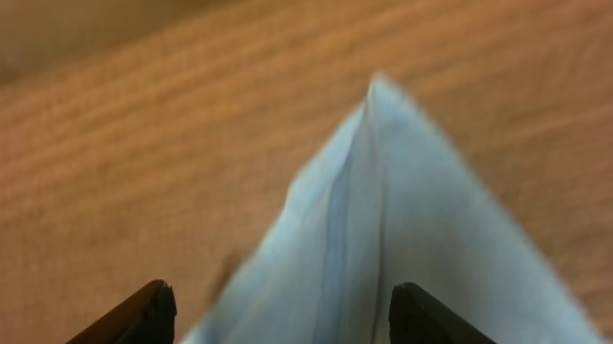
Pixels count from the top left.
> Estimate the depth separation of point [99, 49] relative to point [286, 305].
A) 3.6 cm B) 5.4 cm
A)
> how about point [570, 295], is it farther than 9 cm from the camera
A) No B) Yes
B)
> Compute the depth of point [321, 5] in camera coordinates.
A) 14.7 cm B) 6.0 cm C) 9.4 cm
A)
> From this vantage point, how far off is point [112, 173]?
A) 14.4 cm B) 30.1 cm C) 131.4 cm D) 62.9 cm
A)
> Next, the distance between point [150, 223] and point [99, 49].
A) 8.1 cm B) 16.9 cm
A)
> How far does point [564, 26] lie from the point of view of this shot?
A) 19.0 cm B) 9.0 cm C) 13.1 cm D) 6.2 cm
C)
